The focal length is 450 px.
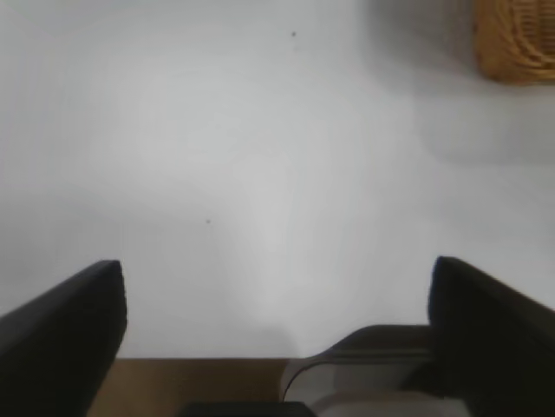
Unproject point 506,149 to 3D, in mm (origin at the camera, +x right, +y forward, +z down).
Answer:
(180, 363, -38)

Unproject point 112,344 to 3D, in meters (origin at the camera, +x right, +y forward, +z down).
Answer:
(-0.043, 0.115, 0.038)

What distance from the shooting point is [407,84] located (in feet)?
1.198

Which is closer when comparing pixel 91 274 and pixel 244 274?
pixel 91 274

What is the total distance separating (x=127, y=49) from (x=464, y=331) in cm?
33.4

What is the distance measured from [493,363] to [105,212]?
0.985 feet

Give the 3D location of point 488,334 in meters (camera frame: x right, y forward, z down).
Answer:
(0.044, 0.096, 0.029)

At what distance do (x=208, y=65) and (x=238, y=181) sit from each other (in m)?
0.096

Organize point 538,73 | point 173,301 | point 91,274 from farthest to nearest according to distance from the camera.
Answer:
point 173,301 → point 538,73 → point 91,274

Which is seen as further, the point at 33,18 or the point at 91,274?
the point at 33,18

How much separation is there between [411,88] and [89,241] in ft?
0.908

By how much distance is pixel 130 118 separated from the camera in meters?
0.348

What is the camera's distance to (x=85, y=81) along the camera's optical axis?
35.0cm

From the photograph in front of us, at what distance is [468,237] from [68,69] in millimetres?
338

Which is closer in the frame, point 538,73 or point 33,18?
point 538,73

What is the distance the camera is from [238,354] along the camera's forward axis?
0.327 meters

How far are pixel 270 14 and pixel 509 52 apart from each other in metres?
0.182

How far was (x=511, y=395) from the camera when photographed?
0.286ft

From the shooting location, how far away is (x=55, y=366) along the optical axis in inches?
3.50

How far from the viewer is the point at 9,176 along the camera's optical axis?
1.100ft

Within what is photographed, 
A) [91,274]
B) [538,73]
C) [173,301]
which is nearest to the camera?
[91,274]

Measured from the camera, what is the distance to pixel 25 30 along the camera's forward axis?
35.2 centimetres

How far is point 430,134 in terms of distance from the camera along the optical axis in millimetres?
361
